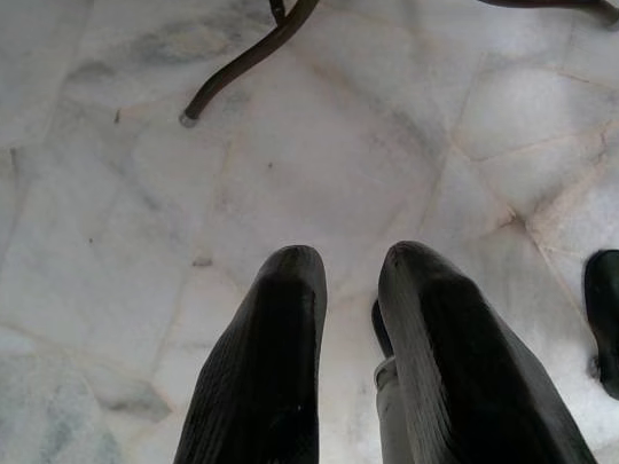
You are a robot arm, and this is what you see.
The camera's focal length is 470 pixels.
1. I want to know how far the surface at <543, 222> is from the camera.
Depth: 25.3 inches.
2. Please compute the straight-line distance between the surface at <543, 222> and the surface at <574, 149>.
About 4.4 inches, straight-line.
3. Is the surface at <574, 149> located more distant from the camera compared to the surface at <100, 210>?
no
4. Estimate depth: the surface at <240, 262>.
That's 28.4 inches.
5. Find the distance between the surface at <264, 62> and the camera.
Maybe 29.0 inches.
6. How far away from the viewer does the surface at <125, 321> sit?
29.6 inches.
